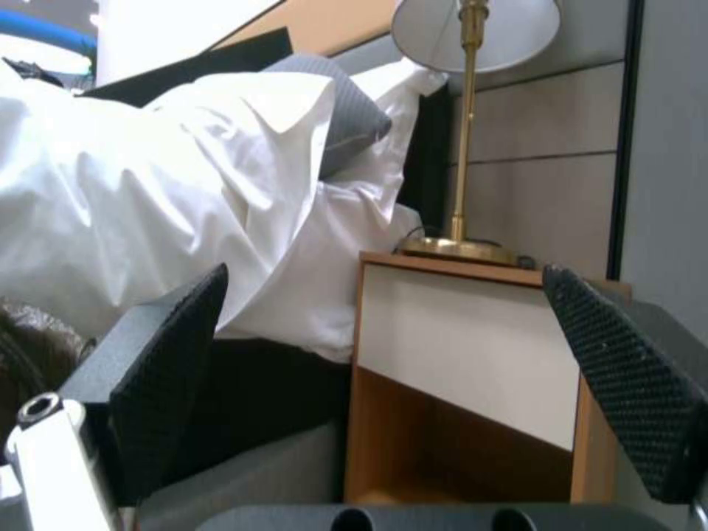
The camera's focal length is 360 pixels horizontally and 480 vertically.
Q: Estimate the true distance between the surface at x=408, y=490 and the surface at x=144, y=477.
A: Somewhere around 78.7 cm.
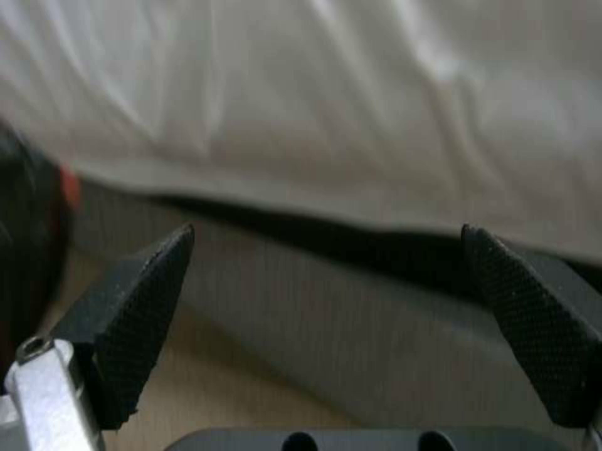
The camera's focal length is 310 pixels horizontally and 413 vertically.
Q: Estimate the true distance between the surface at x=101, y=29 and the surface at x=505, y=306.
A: Somewhere around 36.4 cm.
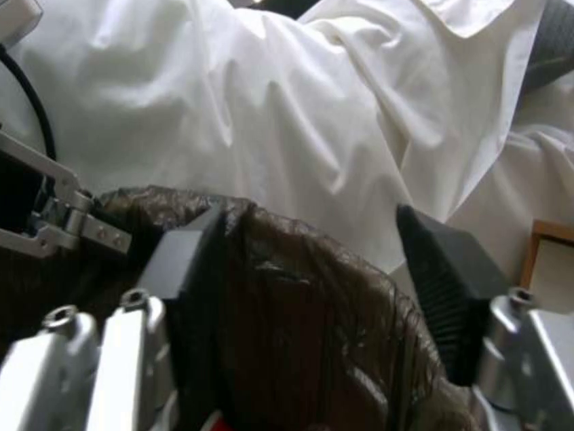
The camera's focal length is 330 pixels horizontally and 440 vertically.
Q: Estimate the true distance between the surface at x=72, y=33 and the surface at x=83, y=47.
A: Somewhere around 1.0 cm.
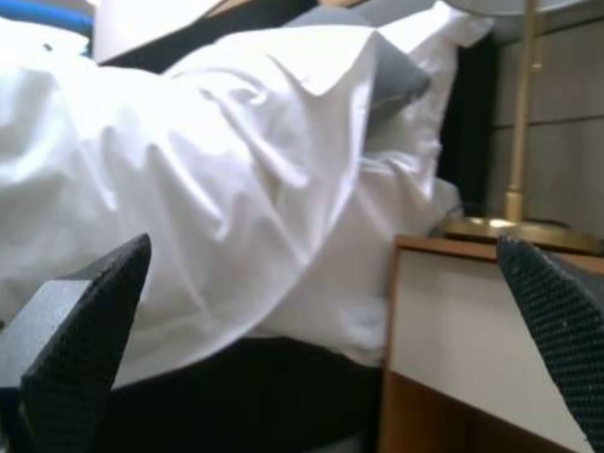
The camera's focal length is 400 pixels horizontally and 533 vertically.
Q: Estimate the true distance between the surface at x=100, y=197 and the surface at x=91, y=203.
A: Somewhere around 0.5 cm.
